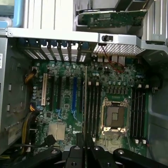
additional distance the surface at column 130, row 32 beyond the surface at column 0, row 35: 0.192 m
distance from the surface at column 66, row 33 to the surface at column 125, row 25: 0.218 m
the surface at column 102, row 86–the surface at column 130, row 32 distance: 0.180 m
